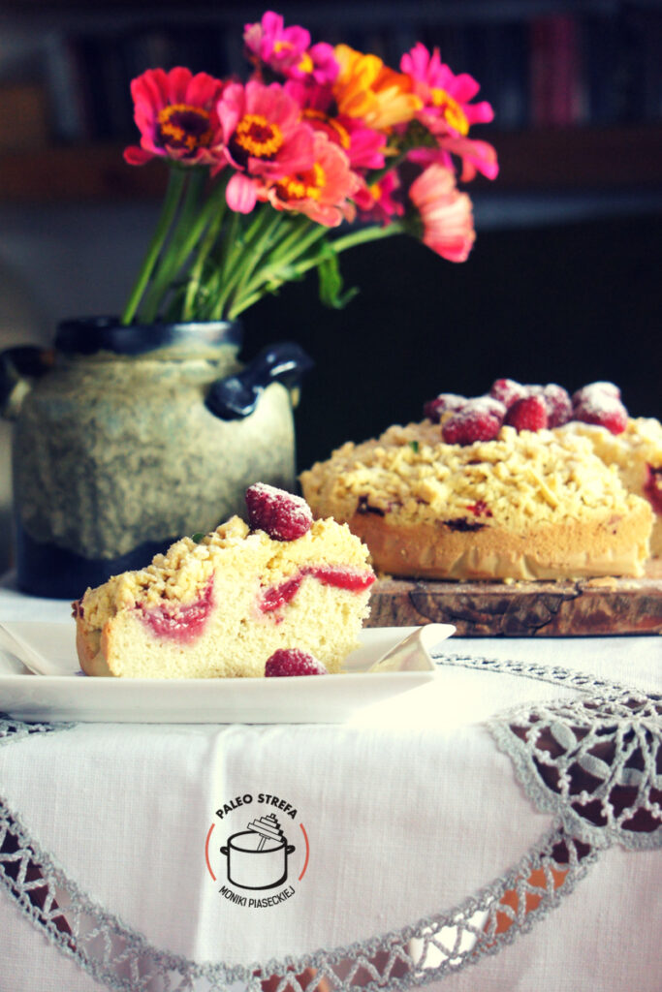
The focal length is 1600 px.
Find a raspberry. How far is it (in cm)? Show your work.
Location: (277, 511)
Edge pixels: (246, 495), (308, 530)
Span in pixels = √((308 − 246)² + (530 − 495)²) = 71 px
True span ≈ 2.6 cm
Distance from the camera = focal length × true span ÷ span in pixels = 1600 × 2.6 ÷ 71 = 58.6 cm
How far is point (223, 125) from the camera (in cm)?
64.9
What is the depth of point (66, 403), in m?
0.71
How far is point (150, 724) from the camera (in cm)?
55.4
